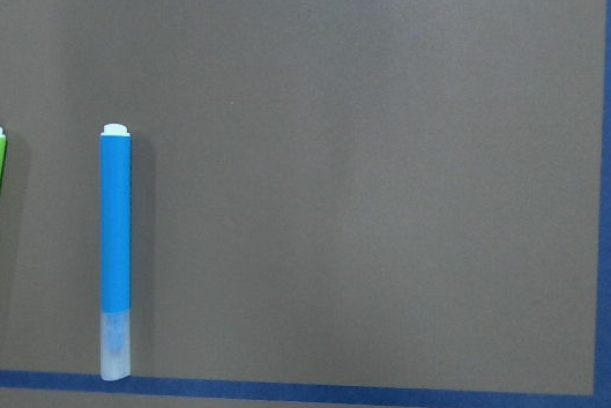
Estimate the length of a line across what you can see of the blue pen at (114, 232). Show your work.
Physical span ~ 13.5 cm
Edges: (114, 124), (114, 379)
Span in the image = 379 - 124 = 255 px
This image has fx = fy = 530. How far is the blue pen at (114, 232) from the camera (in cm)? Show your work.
Distance from the camera = focal length * physical span / span in the image = 530 * 13.5 / 255 = 28.1 cm
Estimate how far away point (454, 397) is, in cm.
27.9
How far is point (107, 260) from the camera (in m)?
0.279
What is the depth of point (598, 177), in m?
0.270
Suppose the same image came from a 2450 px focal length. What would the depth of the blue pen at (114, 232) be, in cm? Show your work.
Distance from the camera = focal length * physical span / span in the image = 2450 * 13.5 / 255 = 129.7 cm
